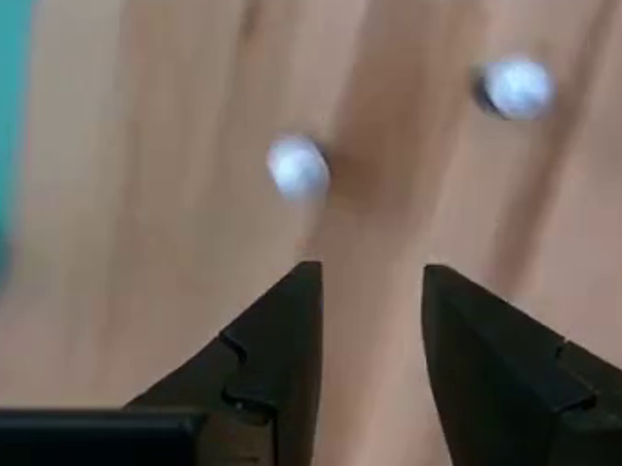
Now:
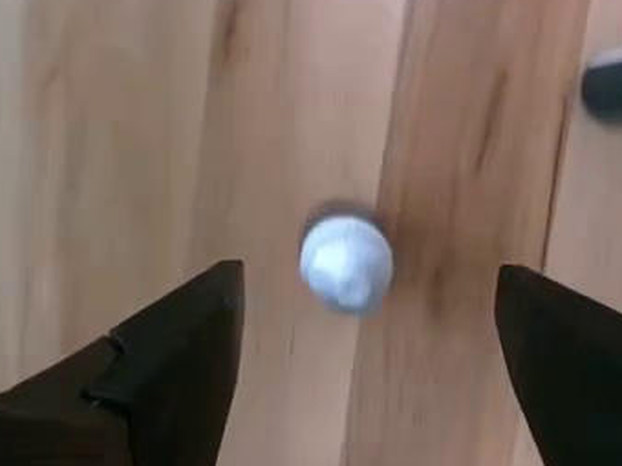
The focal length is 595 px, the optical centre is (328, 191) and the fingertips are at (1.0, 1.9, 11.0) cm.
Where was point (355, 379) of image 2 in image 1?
[298, 248]
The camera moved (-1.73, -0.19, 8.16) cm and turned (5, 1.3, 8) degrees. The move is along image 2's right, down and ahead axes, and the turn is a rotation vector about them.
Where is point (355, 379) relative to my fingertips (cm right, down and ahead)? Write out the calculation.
Same point in image 1: (298, 248)
Lens distortion: small
Without the rotation = (298, 248) rotated by (-5, -1.3, -8) degrees = (296, 306)
Shift in y = 306 - 379 = -73 px
Pixels from centre = 306 - 191 = 115 px
Depth = (focal length × move down - pixels from centre × move ahead) / shift = (595 × (-0.19) - 115 × 8.16) / (-73) = (-113.05 - 938.4) / (-73) = -1051.45 / (-73) = 14.4 cm
Right of the camera = (x - centre x) × depth / focal length = (355 - 328) × 14.4 / 595 = 0.7 cm
Down from the camera = (y - centre y) × depth / focal length = (379 - 191) × 14.4 / 595 = 4.5 cm
Offset = (right, down, depth) - fingertips = (0.7, 4.5, 14.4) - (1.0, 1.9, 11.0) = (-0.3, 2.6, 3.4) cm
Between the fingers? no
